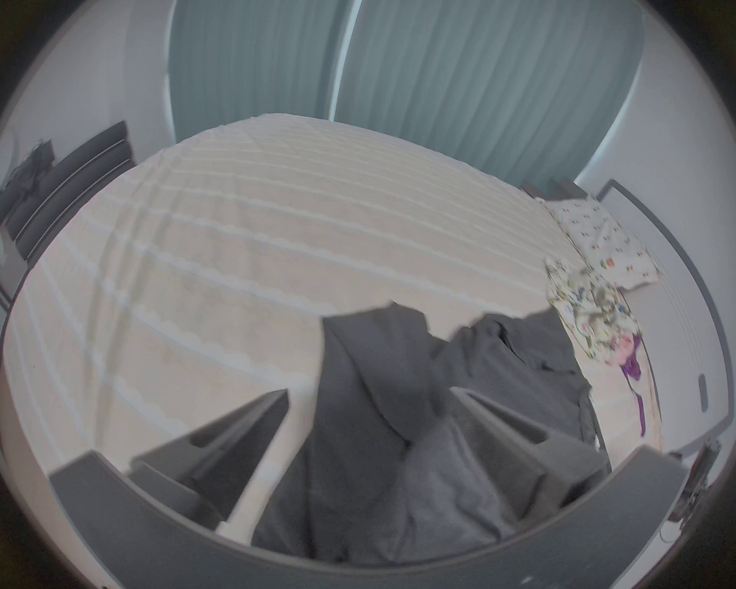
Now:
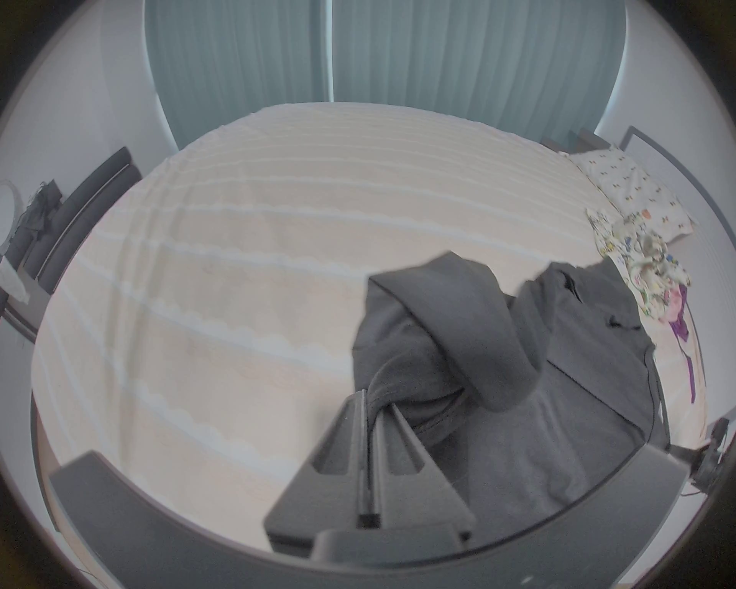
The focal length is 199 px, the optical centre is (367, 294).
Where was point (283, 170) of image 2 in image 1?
[268, 194]
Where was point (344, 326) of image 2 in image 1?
[297, 353]
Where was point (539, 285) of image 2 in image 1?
[472, 332]
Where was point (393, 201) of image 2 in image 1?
[358, 243]
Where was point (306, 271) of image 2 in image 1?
[272, 301]
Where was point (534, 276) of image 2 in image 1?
[470, 323]
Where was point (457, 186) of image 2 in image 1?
[421, 232]
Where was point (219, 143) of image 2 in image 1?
[214, 147]
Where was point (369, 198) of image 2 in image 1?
[338, 238]
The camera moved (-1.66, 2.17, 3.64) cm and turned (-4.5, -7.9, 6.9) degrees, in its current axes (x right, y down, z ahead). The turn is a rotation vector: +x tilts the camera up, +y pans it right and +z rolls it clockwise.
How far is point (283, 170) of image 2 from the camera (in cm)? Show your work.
Same point in image 1: (268, 194)
Lens distortion: too large to triangulate
Depth by eye ≈ 27.5 cm
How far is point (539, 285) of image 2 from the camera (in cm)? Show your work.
Same point in image 1: (472, 332)
Lens distortion: too large to triangulate
Depth by eye ≈ 15.6 cm
